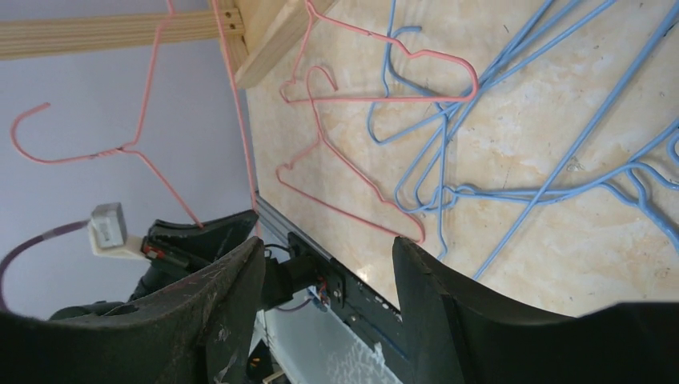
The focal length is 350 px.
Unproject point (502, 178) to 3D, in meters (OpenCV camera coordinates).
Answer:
(0.144, -0.014, 0.306)

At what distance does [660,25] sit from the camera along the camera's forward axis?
198 millimetres

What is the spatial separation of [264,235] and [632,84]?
0.79 metres

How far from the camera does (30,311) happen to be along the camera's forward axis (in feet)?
2.24

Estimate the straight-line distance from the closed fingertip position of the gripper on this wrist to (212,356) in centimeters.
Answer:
7.3

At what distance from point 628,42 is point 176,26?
24.61 inches

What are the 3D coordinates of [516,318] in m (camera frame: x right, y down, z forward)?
(0.033, 0.023, 0.064)

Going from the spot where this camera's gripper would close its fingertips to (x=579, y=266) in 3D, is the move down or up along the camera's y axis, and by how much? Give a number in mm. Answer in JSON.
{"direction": "down", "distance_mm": 37}

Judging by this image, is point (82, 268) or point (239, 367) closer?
point (239, 367)

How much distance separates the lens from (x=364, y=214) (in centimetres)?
49.8

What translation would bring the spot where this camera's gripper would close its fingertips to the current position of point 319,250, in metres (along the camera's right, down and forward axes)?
(-0.035, 0.085, 0.499)

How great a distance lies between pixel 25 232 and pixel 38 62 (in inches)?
12.25

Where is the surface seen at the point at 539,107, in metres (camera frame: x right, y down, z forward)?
(0.154, -0.067, 0.265)

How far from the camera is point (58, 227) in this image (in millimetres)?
668

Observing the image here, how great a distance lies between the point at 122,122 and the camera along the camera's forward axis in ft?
2.21

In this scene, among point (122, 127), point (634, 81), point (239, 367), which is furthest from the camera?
point (122, 127)

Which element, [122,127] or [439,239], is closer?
[439,239]

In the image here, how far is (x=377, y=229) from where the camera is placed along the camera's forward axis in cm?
48.3

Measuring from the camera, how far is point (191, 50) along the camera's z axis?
0.70 meters

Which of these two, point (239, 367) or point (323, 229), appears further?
point (323, 229)

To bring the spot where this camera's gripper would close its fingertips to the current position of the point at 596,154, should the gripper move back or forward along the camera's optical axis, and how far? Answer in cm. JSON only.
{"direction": "forward", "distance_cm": 9.2}

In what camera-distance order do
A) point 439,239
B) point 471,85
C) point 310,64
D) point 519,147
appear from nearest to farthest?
point 519,147 < point 471,85 < point 439,239 < point 310,64

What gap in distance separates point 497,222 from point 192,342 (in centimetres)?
30.7

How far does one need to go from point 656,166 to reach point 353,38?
1.055ft

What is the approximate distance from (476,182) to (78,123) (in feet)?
2.28

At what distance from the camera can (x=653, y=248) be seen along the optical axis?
228 millimetres

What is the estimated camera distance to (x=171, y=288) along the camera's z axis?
0.286ft
